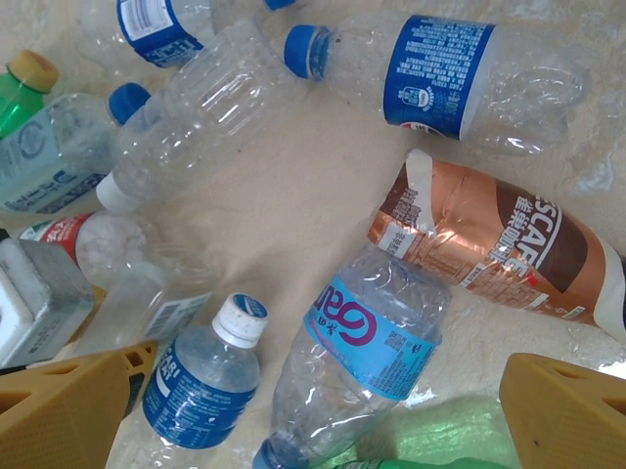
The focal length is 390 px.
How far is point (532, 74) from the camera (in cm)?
16.5
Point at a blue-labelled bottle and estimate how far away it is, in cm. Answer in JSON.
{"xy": [483, 85], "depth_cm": 17.3}
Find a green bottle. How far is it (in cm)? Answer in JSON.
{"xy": [29, 78], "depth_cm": 30.7}
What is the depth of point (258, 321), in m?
0.234
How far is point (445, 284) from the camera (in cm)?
19.8
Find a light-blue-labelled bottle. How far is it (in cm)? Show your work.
Position in the image: (364, 346)
Endpoints: (292, 342), (396, 403)
Apparent size = sqrt((396 - 292)^2 + (403 - 342)^2) = 121 px
Physical size: about 6.6 cm
Distance from the camera = focal length * physical size / apparent size = 390 * 6.6 / 121 = 21.3 cm
